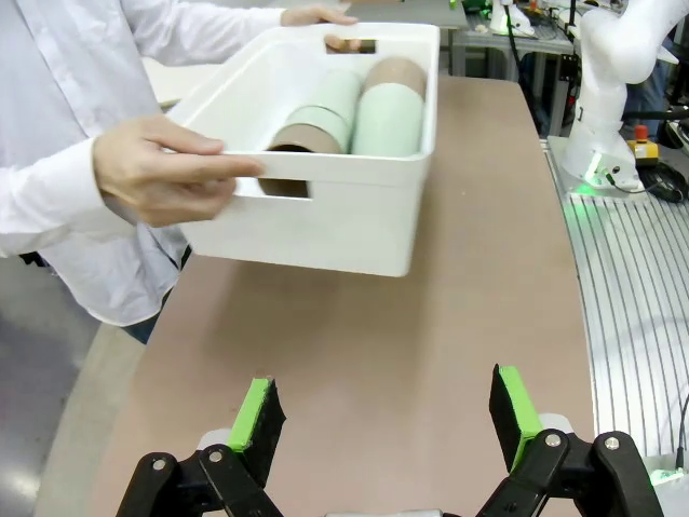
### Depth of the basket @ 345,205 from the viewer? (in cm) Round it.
31 cm.

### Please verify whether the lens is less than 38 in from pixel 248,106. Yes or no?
Yes.

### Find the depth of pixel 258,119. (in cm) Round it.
48 cm.

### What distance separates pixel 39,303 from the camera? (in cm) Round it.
179 cm.

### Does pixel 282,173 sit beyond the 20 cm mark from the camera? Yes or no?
Yes.

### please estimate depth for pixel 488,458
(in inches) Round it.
14 in.

